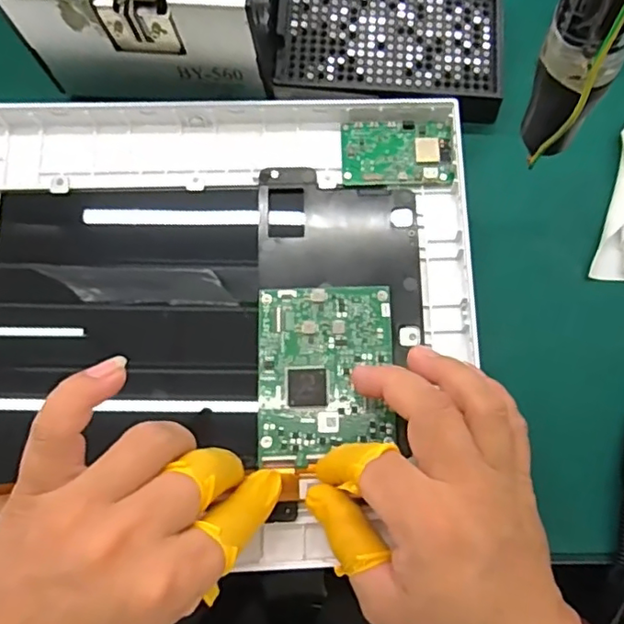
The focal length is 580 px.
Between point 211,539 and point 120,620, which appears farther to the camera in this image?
point 211,539

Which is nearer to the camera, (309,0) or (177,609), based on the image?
(177,609)

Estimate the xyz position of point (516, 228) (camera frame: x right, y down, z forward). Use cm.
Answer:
(12.4, -5.0, 34.5)

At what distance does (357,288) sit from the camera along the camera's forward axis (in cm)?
31.5

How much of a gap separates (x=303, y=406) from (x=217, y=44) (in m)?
0.196

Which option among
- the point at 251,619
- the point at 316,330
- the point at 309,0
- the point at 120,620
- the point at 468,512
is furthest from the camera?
the point at 251,619

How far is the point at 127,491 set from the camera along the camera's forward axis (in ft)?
0.731

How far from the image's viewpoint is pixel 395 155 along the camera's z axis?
0.345 m

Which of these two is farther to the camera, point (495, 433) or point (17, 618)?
point (495, 433)

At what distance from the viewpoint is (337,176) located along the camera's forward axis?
344 millimetres

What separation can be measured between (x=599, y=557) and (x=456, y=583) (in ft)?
0.406

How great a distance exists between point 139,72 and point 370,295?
0.182 meters

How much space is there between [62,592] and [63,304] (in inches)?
41.32

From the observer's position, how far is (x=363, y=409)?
0.296 metres

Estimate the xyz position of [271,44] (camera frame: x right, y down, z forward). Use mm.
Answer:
(-22, -159, 370)

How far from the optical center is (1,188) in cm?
35.9

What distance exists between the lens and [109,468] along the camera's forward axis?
226 millimetres

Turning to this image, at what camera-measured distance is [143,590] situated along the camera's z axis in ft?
0.669

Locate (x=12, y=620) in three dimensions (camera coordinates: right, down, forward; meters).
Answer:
(-0.103, 0.108, 0.209)

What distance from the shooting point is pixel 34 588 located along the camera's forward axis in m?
0.209

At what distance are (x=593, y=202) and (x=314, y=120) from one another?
174 mm

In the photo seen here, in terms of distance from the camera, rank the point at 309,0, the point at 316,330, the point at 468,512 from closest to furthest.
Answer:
1. the point at 468,512
2. the point at 316,330
3. the point at 309,0

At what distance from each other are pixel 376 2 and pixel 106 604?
1.188 feet
